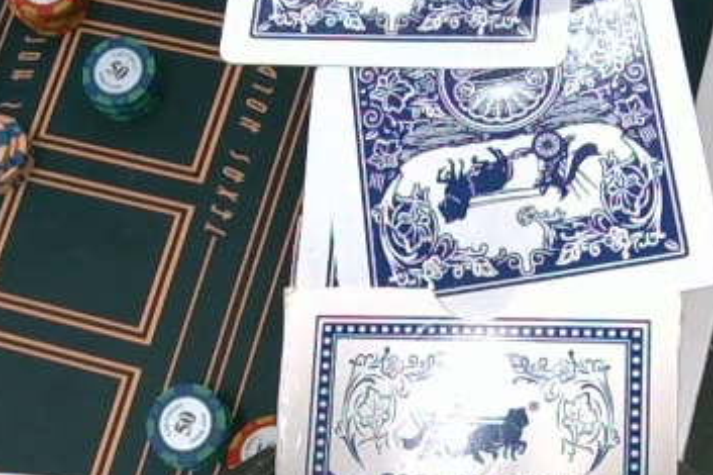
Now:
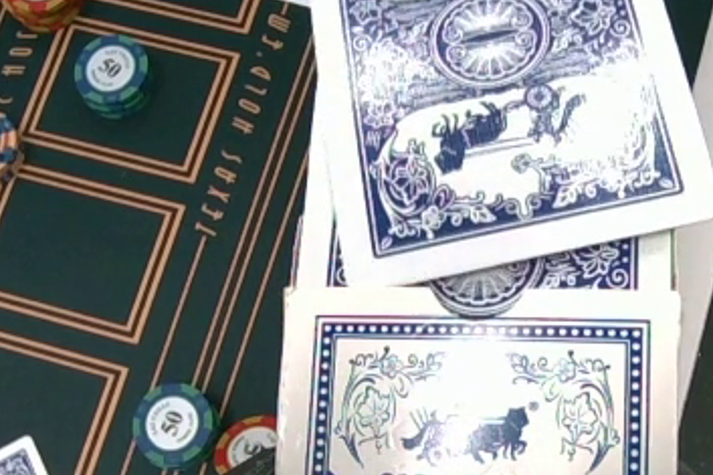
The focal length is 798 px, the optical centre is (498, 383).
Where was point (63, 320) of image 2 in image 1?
[76, 322]
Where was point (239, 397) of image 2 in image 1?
[251, 397]
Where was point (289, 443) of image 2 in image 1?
moved
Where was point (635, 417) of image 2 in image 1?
moved
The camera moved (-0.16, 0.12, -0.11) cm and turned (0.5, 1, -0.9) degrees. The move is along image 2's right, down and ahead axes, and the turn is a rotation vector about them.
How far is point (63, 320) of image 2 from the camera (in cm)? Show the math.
In image 1: (76, 322)
Lens distortion: small
Without the rotation = (76, 322) rotated by (-0.5, -1, 0.9) degrees = (59, 322)
Disparity in x = 59 − 63 = -4 px, too small to triangulate
Depth by eye ≈ 41.7 cm
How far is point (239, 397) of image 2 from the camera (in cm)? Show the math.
In image 1: (251, 397)
Lens distortion: small
Without the rotation = (251, 397) rotated by (-0.5, -1, 0.9) degrees = (235, 400)
Disparity in x = 235 − 239 = -4 px, too small to triangulate
Depth by eye ≈ 40.7 cm
